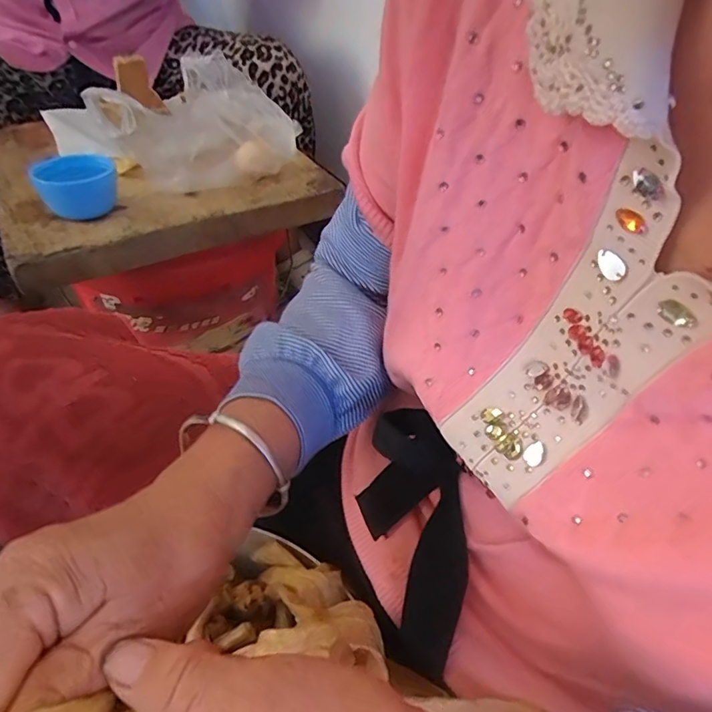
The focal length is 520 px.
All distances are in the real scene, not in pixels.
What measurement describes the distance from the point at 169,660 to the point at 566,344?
0.583ft

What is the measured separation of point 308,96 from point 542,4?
85.9 centimetres

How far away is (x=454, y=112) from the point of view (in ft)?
0.655

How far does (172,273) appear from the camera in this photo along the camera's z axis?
0.603 metres

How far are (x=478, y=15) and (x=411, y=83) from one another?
43mm

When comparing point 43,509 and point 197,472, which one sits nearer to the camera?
point 197,472

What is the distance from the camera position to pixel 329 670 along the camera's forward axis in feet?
0.554

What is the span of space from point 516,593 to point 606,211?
19.2 cm

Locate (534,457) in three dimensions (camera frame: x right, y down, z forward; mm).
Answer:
(73, 42, 215)

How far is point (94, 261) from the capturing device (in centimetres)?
52.8

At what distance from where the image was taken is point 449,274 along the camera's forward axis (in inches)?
8.92

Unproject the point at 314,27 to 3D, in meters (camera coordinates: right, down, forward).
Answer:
(-0.092, -0.740, 1.177)

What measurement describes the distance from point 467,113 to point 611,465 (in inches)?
5.63

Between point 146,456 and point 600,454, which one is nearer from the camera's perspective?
point 600,454

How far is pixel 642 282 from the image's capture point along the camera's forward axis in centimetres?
16.8

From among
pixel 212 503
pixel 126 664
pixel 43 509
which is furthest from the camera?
pixel 43 509

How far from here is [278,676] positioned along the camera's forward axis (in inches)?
6.48

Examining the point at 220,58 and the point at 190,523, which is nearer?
the point at 190,523

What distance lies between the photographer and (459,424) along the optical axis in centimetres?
23.3

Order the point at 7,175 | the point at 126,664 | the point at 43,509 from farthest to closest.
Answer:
the point at 7,175 → the point at 43,509 → the point at 126,664

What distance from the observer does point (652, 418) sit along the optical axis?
0.595ft

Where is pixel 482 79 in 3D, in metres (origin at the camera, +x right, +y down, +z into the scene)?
(0.046, -0.101, 0.191)

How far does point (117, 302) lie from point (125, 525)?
0.515 meters
